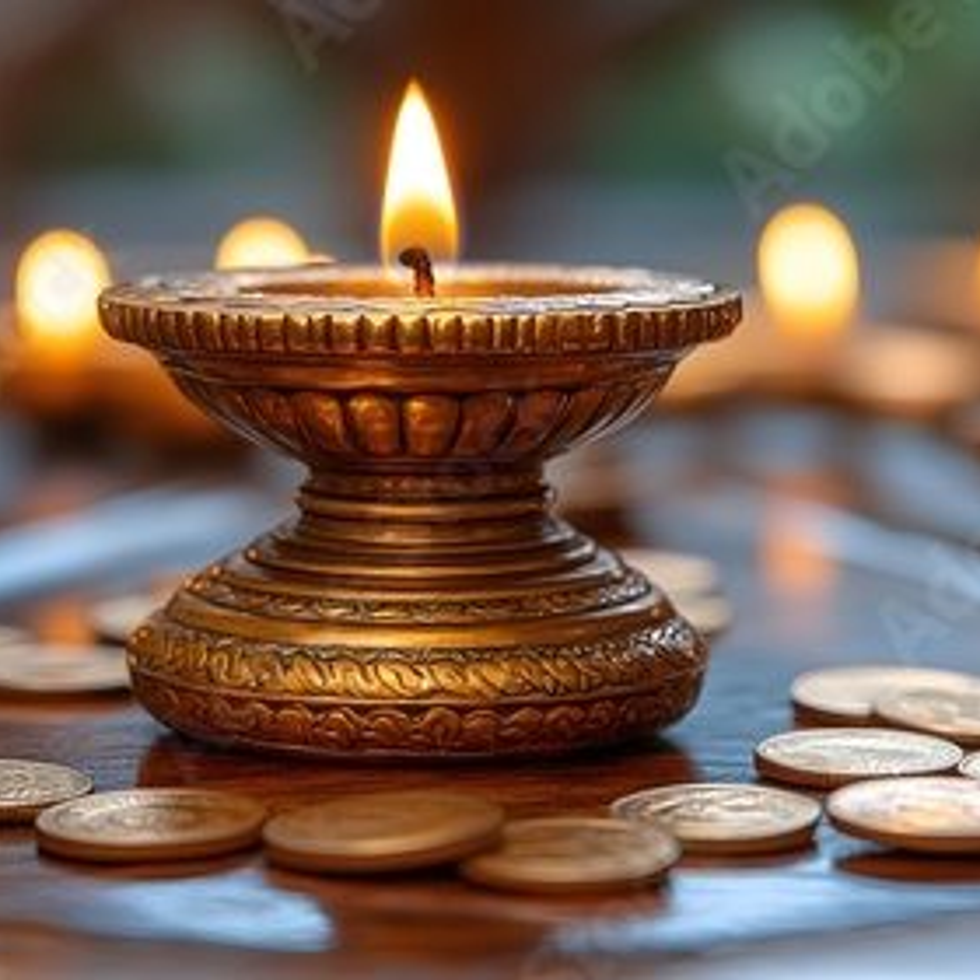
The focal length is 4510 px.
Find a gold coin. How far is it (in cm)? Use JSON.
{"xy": [383, 831], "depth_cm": 43.8}
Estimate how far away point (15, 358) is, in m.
0.803
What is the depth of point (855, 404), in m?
0.820
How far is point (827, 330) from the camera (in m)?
0.866
